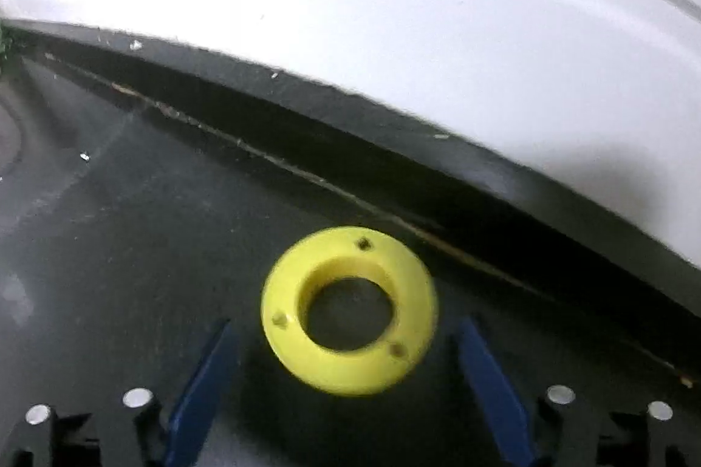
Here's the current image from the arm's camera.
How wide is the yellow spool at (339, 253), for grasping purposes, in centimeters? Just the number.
5.8
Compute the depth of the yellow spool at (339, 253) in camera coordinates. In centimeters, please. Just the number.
12.9
